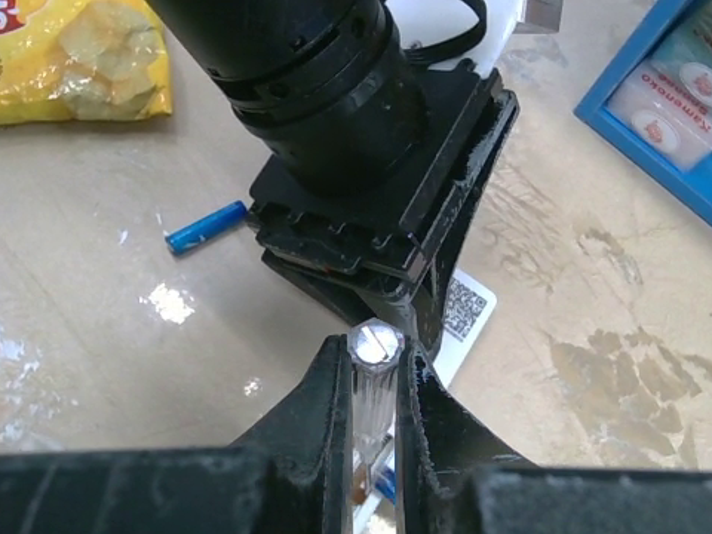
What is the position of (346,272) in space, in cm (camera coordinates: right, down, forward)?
(-0.3, 0.2, 19.8)

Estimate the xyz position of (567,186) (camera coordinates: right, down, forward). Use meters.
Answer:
(0.133, -0.051, 0.362)

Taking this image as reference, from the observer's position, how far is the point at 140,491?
1.32 inches

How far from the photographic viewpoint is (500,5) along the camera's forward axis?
0.704ft

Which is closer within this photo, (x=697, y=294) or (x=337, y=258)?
(x=337, y=258)

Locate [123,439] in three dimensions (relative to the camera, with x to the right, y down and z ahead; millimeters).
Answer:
(-100, 74, 253)

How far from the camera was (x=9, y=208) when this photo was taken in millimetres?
289

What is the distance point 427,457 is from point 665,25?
0.335 metres

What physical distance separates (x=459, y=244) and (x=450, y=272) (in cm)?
1.4

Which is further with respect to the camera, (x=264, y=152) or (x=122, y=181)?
(x=264, y=152)

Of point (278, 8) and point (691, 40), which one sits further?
point (691, 40)

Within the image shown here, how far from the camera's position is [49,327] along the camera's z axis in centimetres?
26.8

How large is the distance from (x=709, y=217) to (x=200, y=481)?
409 mm

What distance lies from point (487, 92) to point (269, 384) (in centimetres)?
16.1

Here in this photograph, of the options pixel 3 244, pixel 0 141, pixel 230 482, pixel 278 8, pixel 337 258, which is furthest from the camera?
pixel 0 141

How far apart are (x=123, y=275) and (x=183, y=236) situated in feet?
0.109

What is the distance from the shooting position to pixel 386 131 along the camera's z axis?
187mm

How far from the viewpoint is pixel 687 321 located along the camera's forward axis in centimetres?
33.4

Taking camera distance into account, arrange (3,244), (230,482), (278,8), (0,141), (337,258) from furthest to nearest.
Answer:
(0,141)
(3,244)
(337,258)
(278,8)
(230,482)

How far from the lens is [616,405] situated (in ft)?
0.989

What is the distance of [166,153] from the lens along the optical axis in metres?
0.319

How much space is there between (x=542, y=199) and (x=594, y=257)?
0.047 metres

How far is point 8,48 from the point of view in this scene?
0.979 ft
